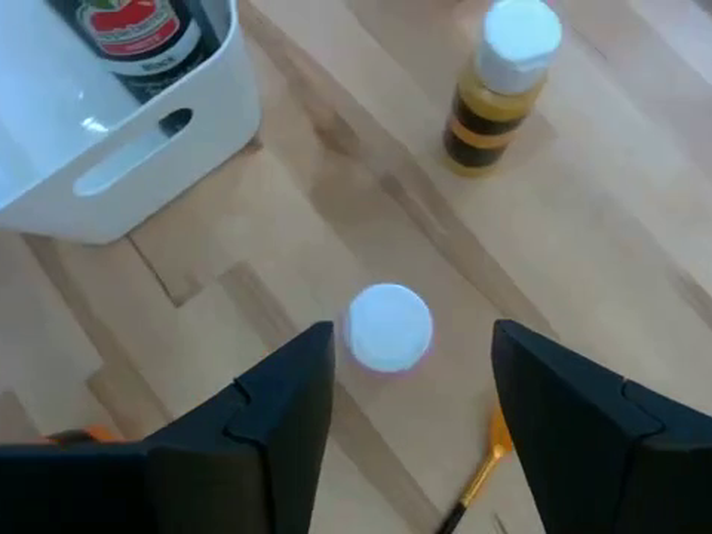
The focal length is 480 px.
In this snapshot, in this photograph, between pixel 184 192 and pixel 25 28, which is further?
pixel 25 28

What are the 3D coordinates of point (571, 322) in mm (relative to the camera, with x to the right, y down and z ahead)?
(109, 28, 238)

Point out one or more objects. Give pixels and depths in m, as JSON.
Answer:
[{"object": "pink bottle", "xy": [389, 325], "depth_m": 0.145}]

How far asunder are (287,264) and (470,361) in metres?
0.10

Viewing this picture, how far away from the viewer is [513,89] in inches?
6.97

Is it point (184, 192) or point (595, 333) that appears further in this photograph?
point (184, 192)

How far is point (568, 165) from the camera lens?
0.833 feet

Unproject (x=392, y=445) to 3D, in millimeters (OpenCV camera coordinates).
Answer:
(18, 86, 233)

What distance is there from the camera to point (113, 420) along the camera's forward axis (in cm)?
24.2

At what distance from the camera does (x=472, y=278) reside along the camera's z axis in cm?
24.6

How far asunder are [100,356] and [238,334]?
0.07 m

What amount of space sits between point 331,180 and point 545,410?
0.645 feet

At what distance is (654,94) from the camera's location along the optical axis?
0.848 ft

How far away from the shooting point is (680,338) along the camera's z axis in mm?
233

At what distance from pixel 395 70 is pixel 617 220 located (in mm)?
146

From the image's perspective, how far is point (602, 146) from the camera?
0.26 meters

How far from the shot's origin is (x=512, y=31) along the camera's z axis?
16.2cm

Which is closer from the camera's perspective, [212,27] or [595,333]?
[212,27]
